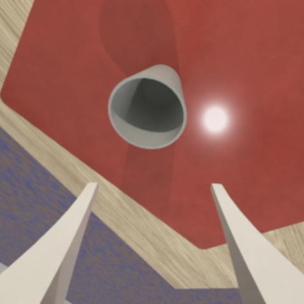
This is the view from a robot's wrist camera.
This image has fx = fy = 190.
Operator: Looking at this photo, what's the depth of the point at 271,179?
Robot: Roughly 35.6 cm.
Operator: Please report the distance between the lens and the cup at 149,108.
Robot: 29.3 cm.
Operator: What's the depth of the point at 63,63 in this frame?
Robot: About 30.1 cm.
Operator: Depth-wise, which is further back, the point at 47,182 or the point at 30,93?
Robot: The point at 47,182 is farther.
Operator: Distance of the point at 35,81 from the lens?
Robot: I'd estimate 32.9 cm.
